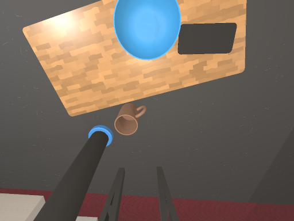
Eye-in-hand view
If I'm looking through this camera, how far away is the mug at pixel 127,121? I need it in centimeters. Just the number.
46.1
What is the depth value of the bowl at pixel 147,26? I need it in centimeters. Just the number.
36.0
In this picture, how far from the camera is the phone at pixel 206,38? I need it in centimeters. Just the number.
36.7
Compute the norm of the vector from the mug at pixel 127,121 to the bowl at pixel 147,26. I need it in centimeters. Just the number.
30.1
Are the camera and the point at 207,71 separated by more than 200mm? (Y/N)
Y
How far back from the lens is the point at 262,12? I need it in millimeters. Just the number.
351
